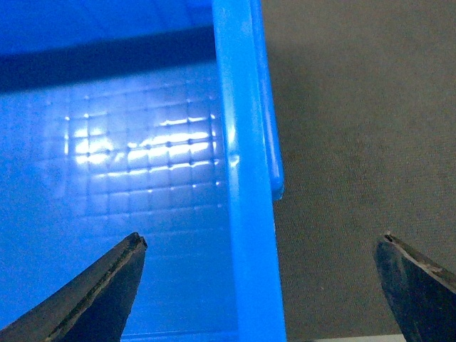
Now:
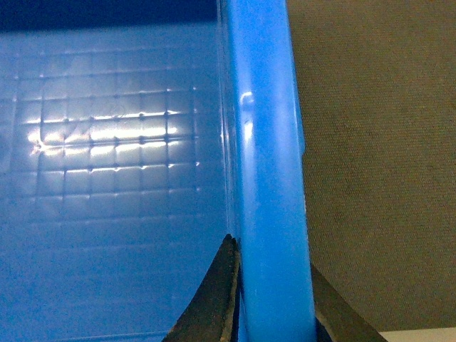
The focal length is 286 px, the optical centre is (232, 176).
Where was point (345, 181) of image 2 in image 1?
[359, 192]
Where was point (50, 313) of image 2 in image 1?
hidden
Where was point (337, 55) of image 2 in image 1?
[345, 77]
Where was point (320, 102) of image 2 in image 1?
[332, 121]
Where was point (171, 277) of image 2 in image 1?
[206, 283]
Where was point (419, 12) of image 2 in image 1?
[421, 31]
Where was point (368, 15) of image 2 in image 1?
[373, 38]
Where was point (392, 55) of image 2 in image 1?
[397, 73]
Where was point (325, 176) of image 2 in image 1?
[340, 188]
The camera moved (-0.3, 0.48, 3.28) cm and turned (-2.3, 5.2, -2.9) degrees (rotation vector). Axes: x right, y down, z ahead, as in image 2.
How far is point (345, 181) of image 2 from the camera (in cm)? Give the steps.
Match in image 1: (359, 192)
Lens distortion: small
Corrected for the turn = (359, 192) rotated by (2.3, -5.2, 2.9) degrees = (328, 186)
Parallax in x = 328 - 345 = -17 px
Pixels from centre = 328 - 232 = 96 px
Depth = (focal length × move right - pixels from centre × move ahead) / parallax = (286 × (-0.3) - 96 × 3.28) / (-17) = (-85.8 - 314.88) / (-17) = -400.68 / (-17) = 23.6 cm
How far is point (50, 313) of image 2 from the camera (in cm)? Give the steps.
Match in image 1: hidden, so can't triangulate
Depth ≈ 21.5 cm
